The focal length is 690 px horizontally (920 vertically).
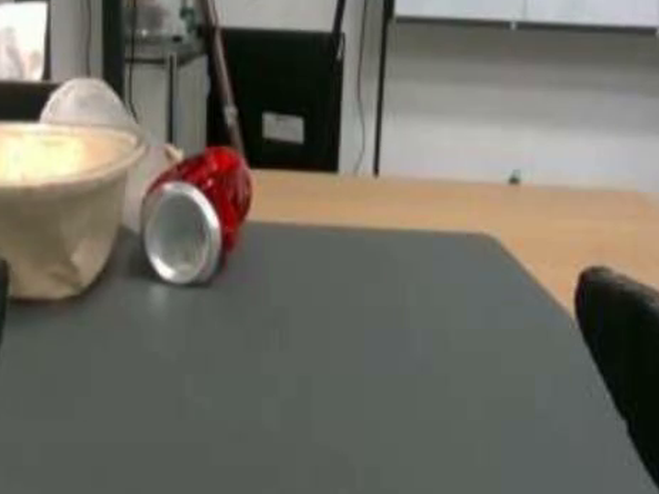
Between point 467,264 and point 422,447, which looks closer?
point 422,447

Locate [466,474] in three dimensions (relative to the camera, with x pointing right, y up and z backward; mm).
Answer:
(55, -71, -296)

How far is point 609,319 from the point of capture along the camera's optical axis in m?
0.119

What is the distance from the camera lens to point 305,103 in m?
2.878

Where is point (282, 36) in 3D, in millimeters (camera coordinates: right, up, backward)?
(-201, 637, -2833)

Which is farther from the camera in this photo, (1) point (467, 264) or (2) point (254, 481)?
(1) point (467, 264)

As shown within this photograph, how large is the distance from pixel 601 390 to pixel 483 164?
2.795 m

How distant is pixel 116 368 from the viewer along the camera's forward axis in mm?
348

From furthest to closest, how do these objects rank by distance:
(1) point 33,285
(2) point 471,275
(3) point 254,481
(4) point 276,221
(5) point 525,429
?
(4) point 276,221, (2) point 471,275, (1) point 33,285, (5) point 525,429, (3) point 254,481

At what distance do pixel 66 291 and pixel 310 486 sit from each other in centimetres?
22.2

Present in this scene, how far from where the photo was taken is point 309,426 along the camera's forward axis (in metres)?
0.316

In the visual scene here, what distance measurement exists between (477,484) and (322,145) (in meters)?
2.653

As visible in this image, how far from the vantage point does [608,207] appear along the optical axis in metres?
0.805

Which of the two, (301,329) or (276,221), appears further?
(276,221)

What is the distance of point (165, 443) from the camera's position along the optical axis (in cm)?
29.1

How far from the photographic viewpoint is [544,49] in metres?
3.030

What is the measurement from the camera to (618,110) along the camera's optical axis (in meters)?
3.102

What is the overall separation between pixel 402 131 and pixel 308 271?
2.607 meters

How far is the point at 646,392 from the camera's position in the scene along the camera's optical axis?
0.364 ft

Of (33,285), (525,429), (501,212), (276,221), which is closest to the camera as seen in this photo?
(525,429)

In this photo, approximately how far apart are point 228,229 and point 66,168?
0.465 ft

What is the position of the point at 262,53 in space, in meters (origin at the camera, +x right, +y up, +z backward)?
(-0.284, 0.590, -2.848)

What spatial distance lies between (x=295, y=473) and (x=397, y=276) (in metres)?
0.248
